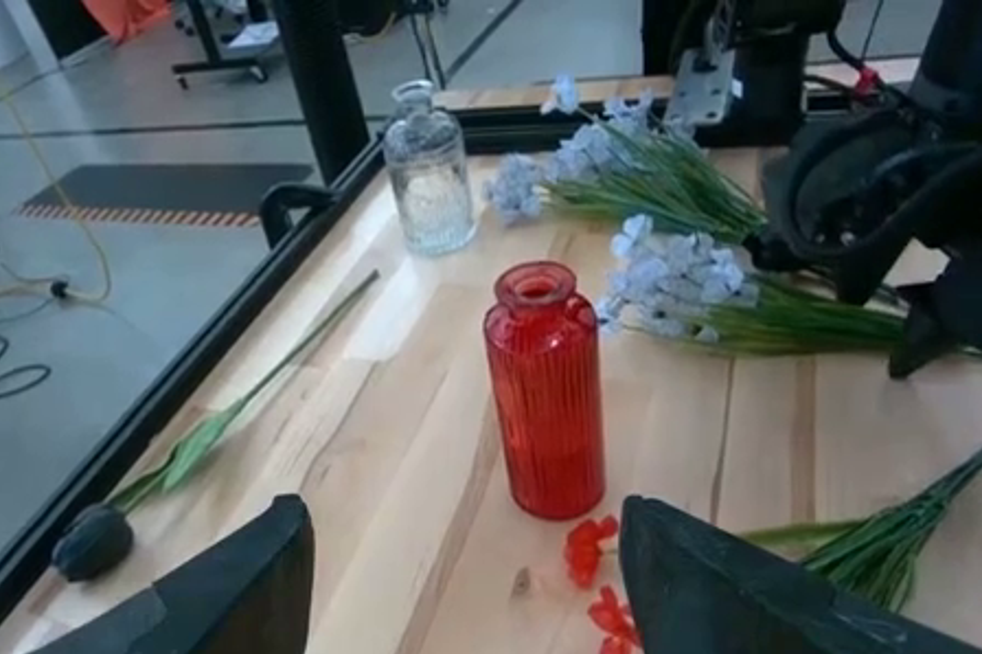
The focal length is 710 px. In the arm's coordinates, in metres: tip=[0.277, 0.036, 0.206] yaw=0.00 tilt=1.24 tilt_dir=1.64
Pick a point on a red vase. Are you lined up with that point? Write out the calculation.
Red vase: at (542, 325)
Spot straight below the gripper: below the image
Offset right in the image ≈ 0.032 m
Offset up in the image ≈ 0.181 m
Image right, in the arm's axes = (cos(yaw), sin(yaw)) = (cos(0.00), sin(0.00)) = (1.000, 0.000)
Image up, in the arm's axes = (-sin(yaw), cos(yaw)) = (0.000, 1.000)
Move = offset right × image right + offset up × image up = 0.032 × (1.000, 0.000) + 0.181 × (0.000, 1.000) = (0.032, 0.181) m
Target = tip + move = (0.277, 0.036) + (0.032, 0.181) = (0.309, 0.217) m
Distance to move = √(0.032² + 0.181²) = 0.184 m
Lined up (within 0.02 m)? 0.184 ≥ 0.02, so no
